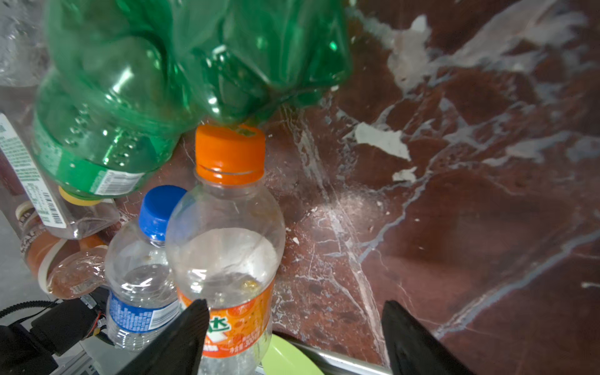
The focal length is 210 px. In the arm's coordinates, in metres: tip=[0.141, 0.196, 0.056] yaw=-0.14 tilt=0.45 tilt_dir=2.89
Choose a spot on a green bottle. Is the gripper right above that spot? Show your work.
Green bottle: pixel (98, 158)
Spot straight below the gripper: (322, 245)
Offset right in the image ≈ -0.099 m
Offset up in the image ≈ 0.055 m
Image right, in the arm's axes = (cos(yaw), sin(yaw)) = (cos(-0.14), sin(-0.14)) = (0.990, -0.140)
Image up, in the arm's axes = (-sin(yaw), cos(yaw)) = (0.140, 0.990)
Move = offset right * image right + offset up * image up = -0.099 * (0.990, -0.140) + 0.055 * (0.140, 0.990) = (-0.090, 0.068) m
New position = tip + move = (0.141, 0.196) + (-0.090, 0.068) = (0.051, 0.264) m
Distance to move = sqrt((-0.090)^2 + 0.068^2) = 0.113 m
Lined up (within 0.02 m)? 0.113 >= 0.02, so no
